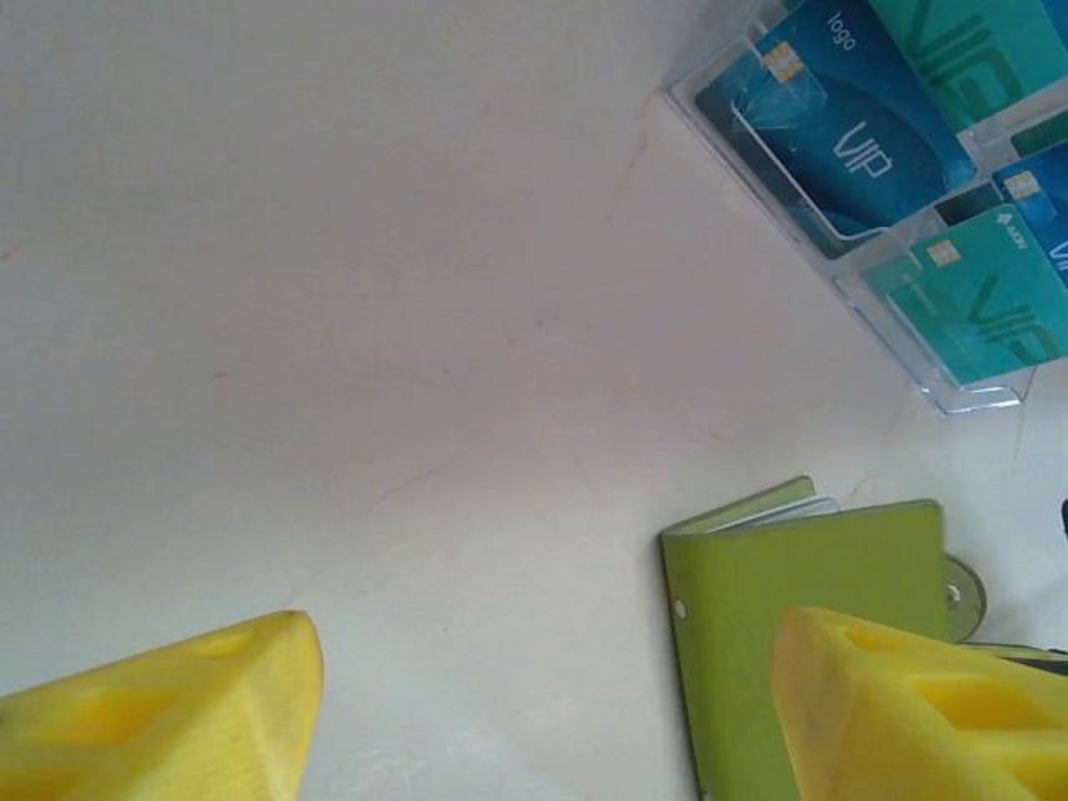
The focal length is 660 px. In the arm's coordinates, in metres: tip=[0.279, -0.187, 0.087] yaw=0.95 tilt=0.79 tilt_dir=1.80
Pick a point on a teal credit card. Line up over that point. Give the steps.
Teal credit card: at (980, 292)
Going straight down, the gripper lands at: (375, 580)
Offset right in the image ≈ 0.226 m
Offset up in the image ≈ 0.091 m
Image right, in the arm's axes = (cos(yaw), sin(yaw)) = (cos(0.95), sin(0.95)) = (0.582, 0.813)
Image up, in the arm's axes = (-sin(yaw), cos(yaw)) = (-0.813, 0.582)
Move = offset right · image right + offset up · image up = 0.226 · (0.582, 0.813) + 0.091 · (-0.813, 0.582) = (0.058, 0.237) m
Goal = tip + move = (0.279, -0.187) + (0.058, 0.237) = (0.337, 0.050) m
Length of the move = √(0.058² + 0.237²) = 0.244 m
Lined up before moving (within 0.02 m)? 0.244 ≥ 0.02, so no
